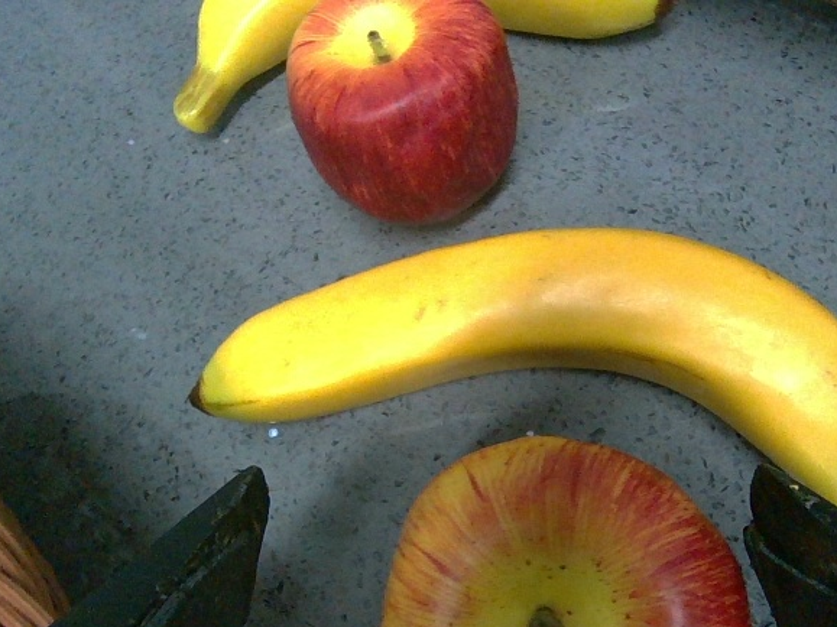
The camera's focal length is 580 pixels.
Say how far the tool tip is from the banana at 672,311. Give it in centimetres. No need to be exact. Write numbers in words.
seven centimetres
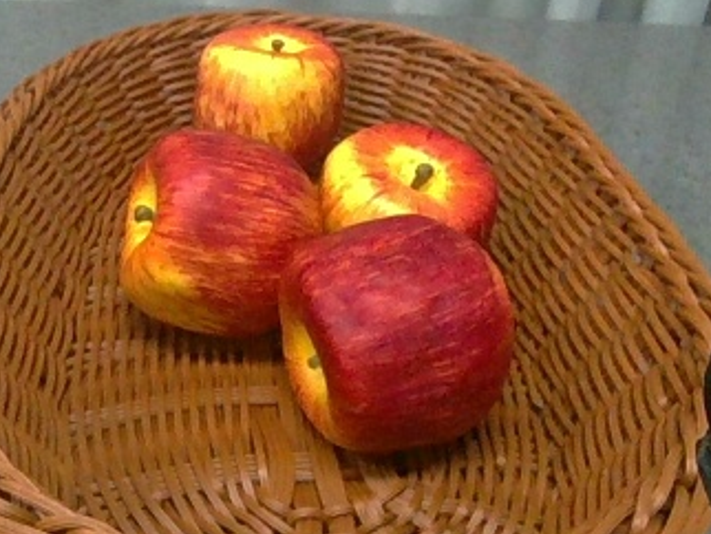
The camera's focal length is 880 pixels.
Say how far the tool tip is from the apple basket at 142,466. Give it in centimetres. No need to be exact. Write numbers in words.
eighteen centimetres
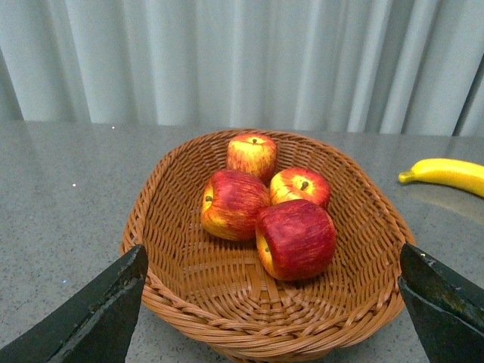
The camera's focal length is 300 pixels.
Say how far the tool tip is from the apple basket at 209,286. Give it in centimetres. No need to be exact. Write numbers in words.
eighteen centimetres
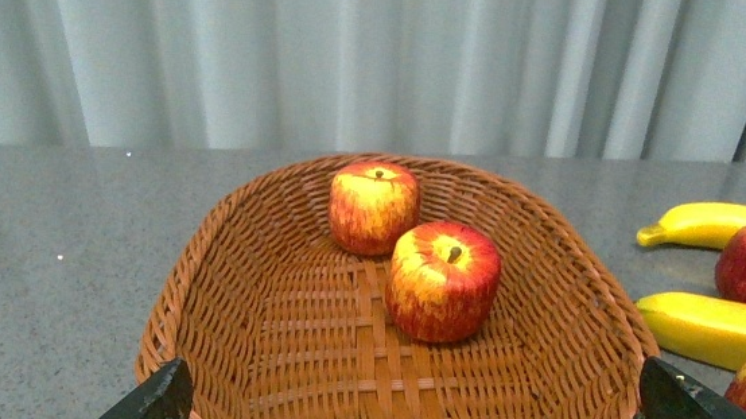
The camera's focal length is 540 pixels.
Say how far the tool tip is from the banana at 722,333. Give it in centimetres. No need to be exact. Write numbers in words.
thirty-one centimetres
